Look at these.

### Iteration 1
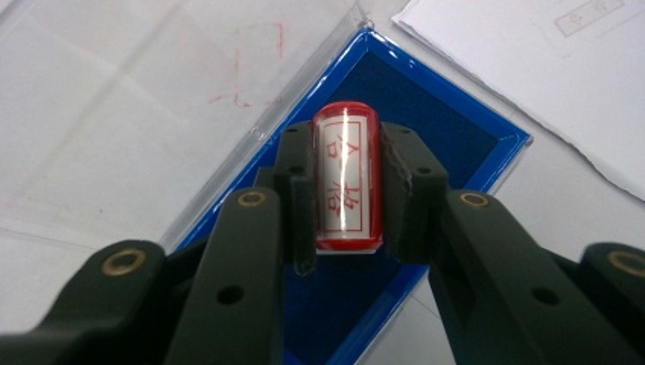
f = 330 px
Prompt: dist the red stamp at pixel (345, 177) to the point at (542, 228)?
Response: 3.7 in


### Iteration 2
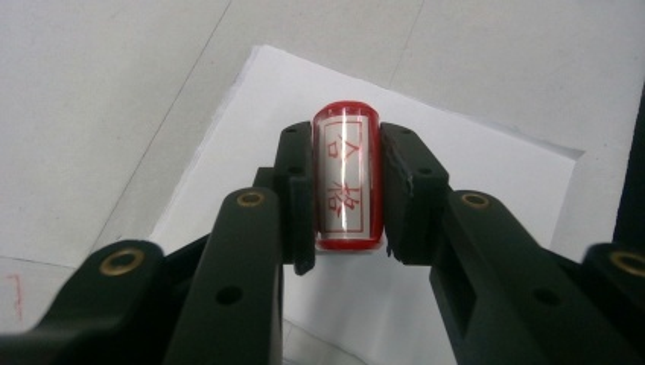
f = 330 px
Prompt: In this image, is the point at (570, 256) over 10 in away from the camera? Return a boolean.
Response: False

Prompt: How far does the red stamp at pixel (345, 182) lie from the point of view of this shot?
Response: 4.1 in

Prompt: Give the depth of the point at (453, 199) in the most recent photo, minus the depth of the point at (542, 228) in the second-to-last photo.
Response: -2.3 in

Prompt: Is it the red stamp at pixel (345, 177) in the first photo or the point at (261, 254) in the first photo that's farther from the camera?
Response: The red stamp at pixel (345, 177) in the first photo


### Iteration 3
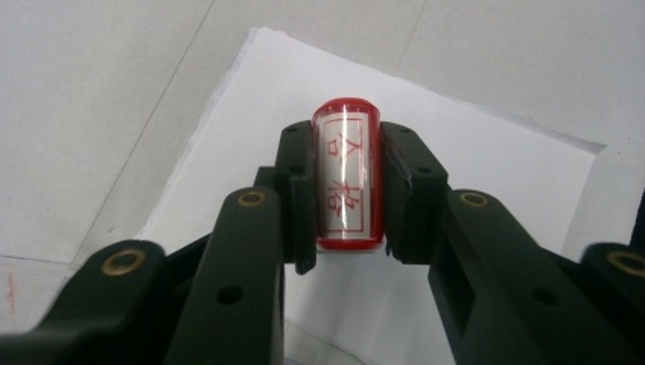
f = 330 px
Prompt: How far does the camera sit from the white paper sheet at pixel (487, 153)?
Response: 5.3 in

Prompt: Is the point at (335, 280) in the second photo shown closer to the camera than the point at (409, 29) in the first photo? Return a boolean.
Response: True

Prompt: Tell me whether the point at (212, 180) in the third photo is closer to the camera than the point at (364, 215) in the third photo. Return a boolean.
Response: False

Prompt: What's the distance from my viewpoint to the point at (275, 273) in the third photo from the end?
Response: 2.3 in

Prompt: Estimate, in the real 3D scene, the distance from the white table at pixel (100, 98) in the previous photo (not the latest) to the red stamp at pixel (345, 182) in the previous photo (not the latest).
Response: 5.2 in

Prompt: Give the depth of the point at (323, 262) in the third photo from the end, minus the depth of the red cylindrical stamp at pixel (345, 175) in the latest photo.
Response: 1.1 in

